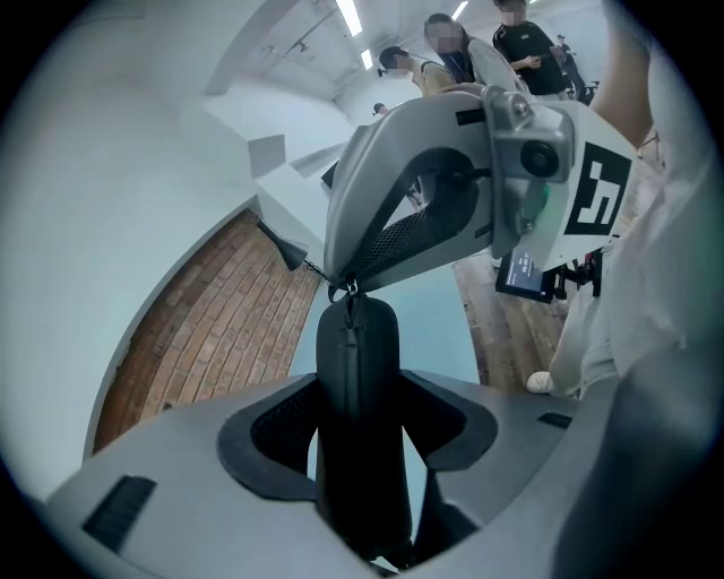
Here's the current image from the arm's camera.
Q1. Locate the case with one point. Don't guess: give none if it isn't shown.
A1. (356, 420)

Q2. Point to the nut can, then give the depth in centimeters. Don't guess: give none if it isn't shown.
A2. none

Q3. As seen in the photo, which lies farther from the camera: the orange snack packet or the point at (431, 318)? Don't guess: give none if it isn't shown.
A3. none

